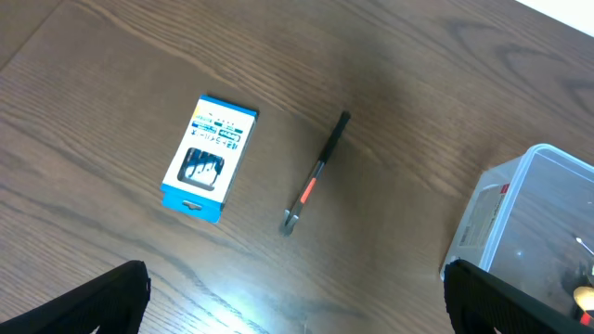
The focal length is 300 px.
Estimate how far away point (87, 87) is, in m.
0.410
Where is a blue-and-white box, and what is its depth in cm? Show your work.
Location: (199, 179)
Edges: (186, 212), (228, 103)
Size in pixels = sqrt((228 - 186)^2 + (212 - 103)^2) = 117 px
True size: about 14.9 cm
Depth = focal length * true size / size in pixels = 300 * 14.9 / 117 = 38.2 cm
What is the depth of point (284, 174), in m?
0.399
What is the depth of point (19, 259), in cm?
35.9
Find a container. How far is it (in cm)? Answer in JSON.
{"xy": [529, 212], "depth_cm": 40.5}
